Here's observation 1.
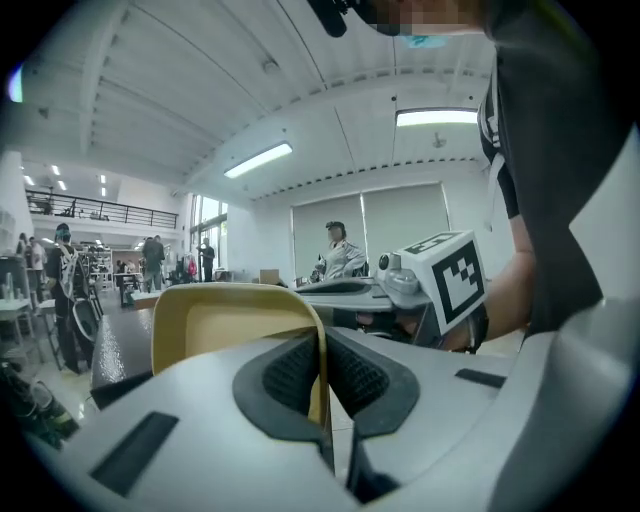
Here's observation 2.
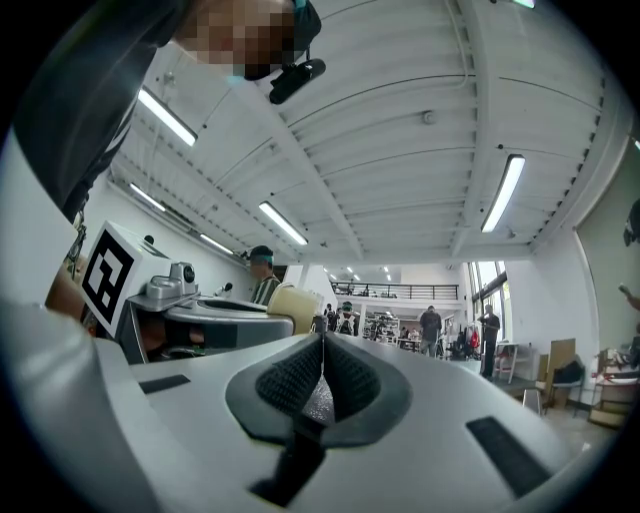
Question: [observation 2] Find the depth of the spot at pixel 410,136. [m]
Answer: Approx. 1.38 m.

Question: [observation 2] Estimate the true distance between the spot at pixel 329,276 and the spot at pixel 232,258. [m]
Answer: Approx. 3.83 m.

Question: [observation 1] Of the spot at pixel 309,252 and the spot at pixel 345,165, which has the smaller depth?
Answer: The spot at pixel 345,165.

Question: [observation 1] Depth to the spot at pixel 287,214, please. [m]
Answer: Approx. 4.30 m.

